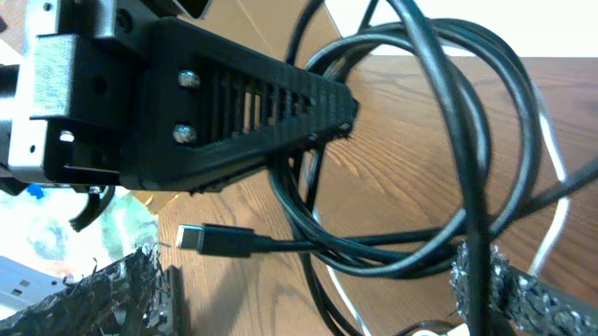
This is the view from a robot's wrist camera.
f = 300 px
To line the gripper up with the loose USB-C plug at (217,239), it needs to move 2.7 centimeters left.
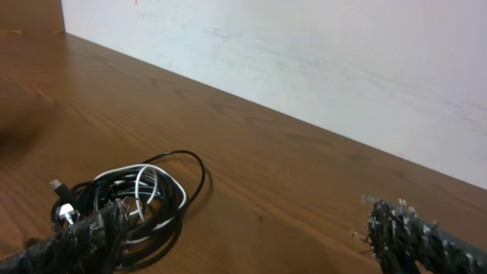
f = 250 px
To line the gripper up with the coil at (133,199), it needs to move 13.5 centimeters left.
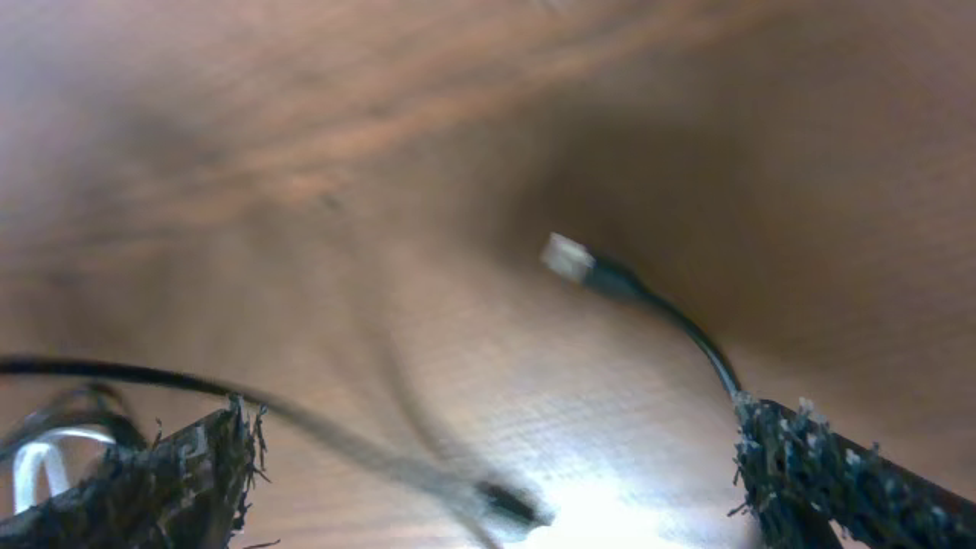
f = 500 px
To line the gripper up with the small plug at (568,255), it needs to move 3.2 centimeters right.
